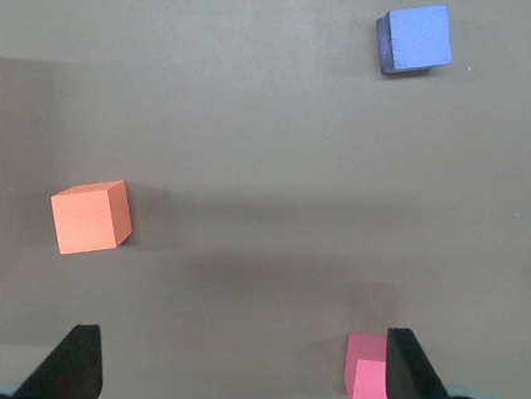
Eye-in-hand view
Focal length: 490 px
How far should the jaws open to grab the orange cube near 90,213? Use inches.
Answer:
3.1 inches
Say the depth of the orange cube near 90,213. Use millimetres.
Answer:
493 millimetres
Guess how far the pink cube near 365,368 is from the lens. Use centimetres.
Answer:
51.6 centimetres
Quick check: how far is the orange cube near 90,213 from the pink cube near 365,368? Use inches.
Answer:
13.1 inches
